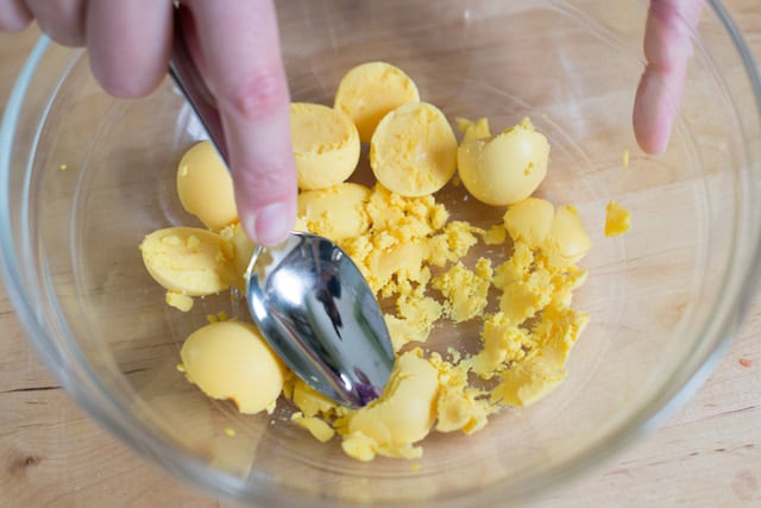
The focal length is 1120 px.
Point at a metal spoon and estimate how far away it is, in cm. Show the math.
Location: (304, 288)
Endpoints: (176, 13), (369, 399)
Size in the image = √((369 - 176)² + (399 - 13)²) = 432 px
Real size ≈ 13.0 cm
Distance from the camera = focal length · real size / size in the image = 1120 · 13.0 / 432 = 33.7 cm
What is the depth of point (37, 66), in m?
0.336
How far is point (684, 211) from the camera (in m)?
0.354
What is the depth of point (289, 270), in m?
0.341
